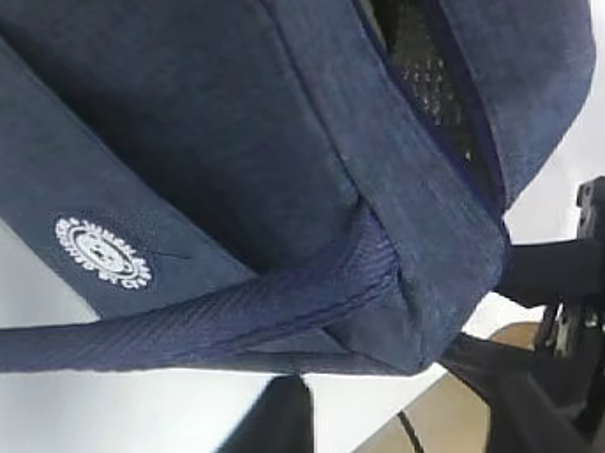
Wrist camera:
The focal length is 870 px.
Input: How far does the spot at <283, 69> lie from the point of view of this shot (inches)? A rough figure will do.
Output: 6 in
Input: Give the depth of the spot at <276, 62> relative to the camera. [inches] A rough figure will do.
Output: 6 in
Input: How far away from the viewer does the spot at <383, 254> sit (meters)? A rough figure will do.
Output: 0.17 m
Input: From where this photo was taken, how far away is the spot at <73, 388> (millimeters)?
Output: 354 mm
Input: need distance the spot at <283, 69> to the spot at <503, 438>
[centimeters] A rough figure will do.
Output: 8 cm
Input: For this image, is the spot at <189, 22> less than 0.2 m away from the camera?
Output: Yes
